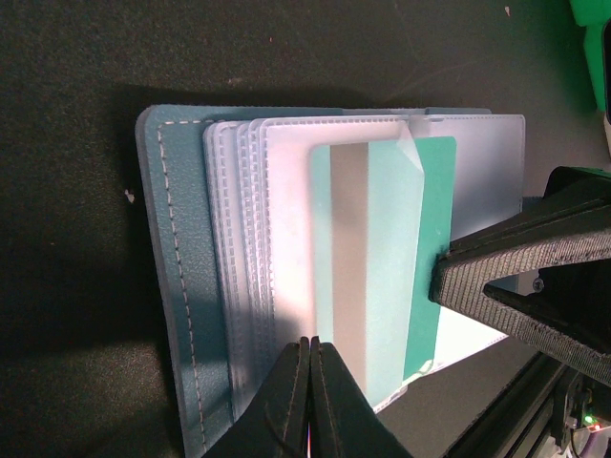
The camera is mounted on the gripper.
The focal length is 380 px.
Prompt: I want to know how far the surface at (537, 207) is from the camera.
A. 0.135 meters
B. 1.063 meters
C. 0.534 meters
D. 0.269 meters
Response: A. 0.135 meters

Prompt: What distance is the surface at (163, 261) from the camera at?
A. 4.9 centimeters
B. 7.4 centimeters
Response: B. 7.4 centimeters

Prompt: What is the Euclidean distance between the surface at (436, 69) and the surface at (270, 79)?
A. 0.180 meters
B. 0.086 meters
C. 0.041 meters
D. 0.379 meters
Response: B. 0.086 meters

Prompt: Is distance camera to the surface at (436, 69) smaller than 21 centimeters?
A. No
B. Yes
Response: B. Yes

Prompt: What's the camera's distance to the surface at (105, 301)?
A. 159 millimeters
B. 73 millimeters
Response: B. 73 millimeters

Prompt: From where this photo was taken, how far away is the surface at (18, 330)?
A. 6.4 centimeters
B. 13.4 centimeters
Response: A. 6.4 centimeters

